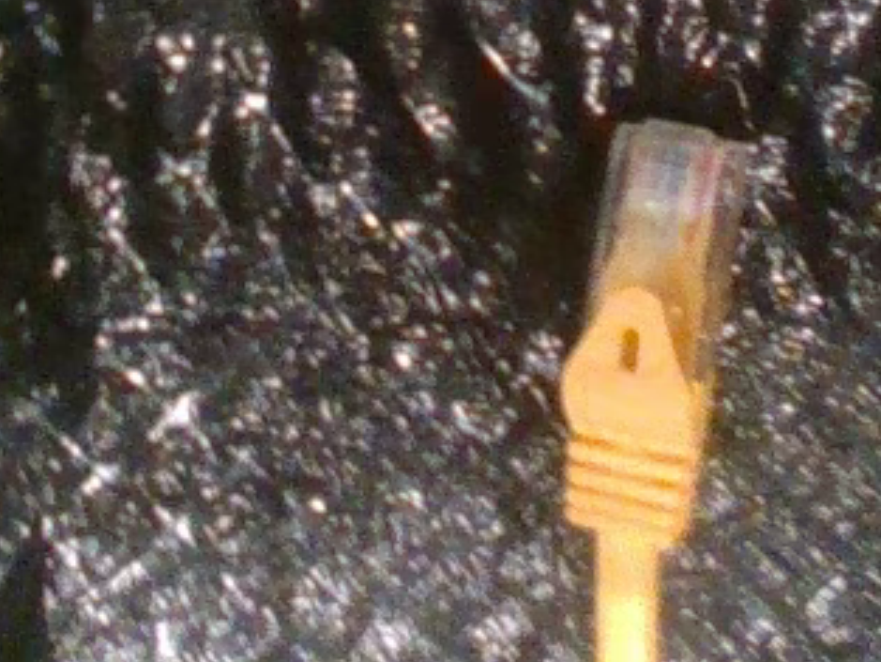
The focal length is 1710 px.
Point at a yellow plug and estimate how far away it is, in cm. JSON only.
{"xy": [640, 367], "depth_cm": 14.8}
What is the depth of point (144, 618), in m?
0.17
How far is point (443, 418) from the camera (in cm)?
16.6
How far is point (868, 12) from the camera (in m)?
0.15
